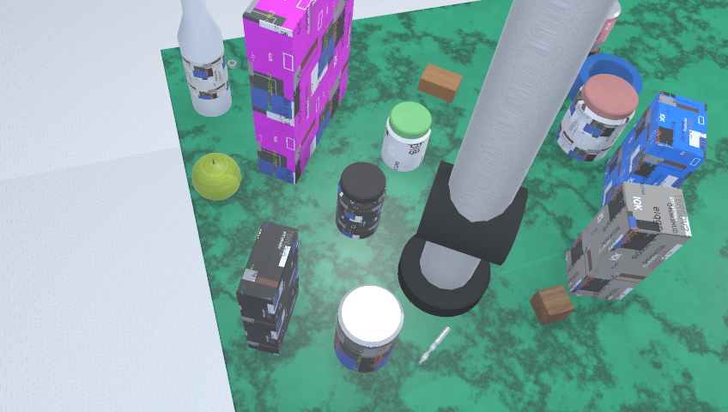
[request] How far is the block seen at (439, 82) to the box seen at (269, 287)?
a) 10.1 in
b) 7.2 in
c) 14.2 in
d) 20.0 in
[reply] d) 20.0 in
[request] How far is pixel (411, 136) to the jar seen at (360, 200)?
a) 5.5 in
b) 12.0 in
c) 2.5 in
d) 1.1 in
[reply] a) 5.5 in
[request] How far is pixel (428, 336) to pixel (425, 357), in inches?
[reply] 1.2 in
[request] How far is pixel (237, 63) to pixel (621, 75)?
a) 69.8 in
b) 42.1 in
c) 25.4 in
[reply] c) 25.4 in
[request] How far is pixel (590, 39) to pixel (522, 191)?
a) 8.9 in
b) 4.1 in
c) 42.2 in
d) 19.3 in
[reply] a) 8.9 in
